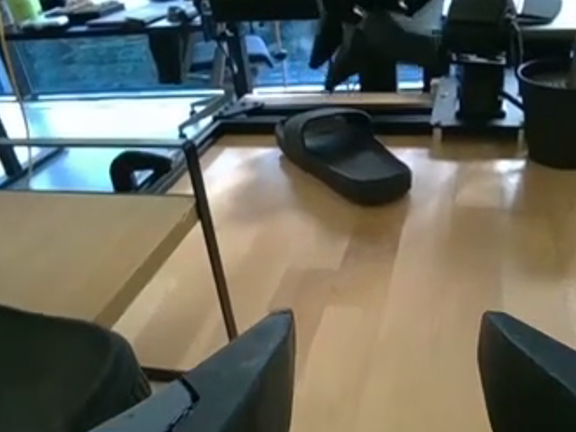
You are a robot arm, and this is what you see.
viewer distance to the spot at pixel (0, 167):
3199 mm.
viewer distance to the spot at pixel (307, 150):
678 mm.
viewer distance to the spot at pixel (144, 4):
2438 mm.
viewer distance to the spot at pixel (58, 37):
2212 mm.
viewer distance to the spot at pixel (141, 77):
3511 mm.
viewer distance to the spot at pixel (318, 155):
666 mm.
